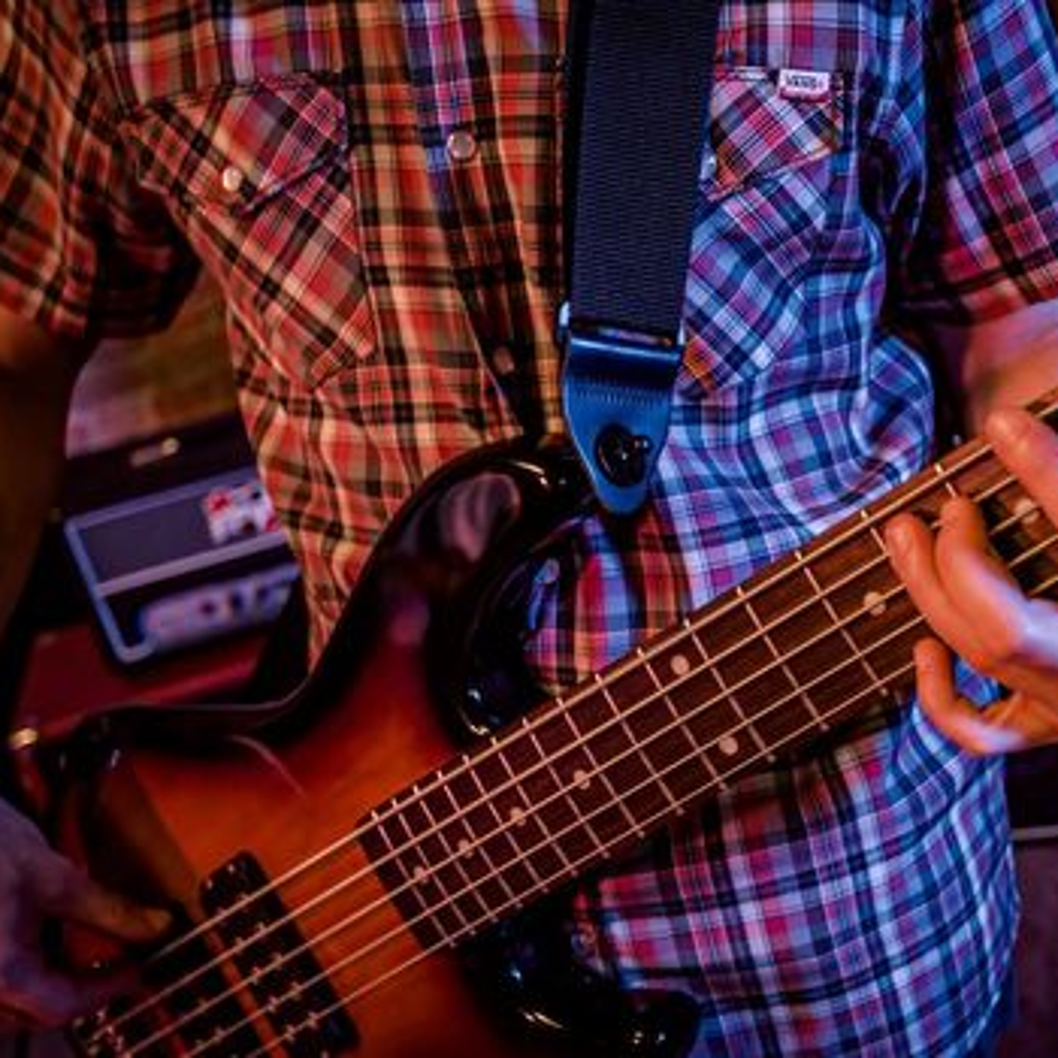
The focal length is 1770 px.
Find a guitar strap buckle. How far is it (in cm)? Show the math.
Location: (618, 403)
Endpoints: (612, 327), (627, 512)
Size in pixels = √((627 − 612)² + (512 − 327)²) = 186 px
Real size ≈ 7.3 cm
Distance = focal length × real size / size in pixels = 1770 × 7.3 / 186 = 69.5 cm
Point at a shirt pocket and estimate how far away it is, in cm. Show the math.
Location: (760, 219)
Endpoints: (723, 388), (790, 71)
Size in pixels = √((790 − 723)² + (388 − 71)²) = 324 px
Real size ≈ 13.0 cm
Distance = focal length × real size / size in pixels = 1770 × 13.0 / 324 = 71.0 cm
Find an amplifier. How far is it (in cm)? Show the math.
Location: (176, 545)
Endpoints: (104, 454), (243, 630)
Size in pixels = √((243 − 104)² + (630 − 454)²) = 224 px
Real size ≈ 18.4 cm
Distance = focal length × real size / size in pixels = 1770 × 18.4 / 224 = 145.4 cm
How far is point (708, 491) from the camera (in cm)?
72.4
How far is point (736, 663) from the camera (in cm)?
69.7
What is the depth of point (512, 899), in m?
0.78
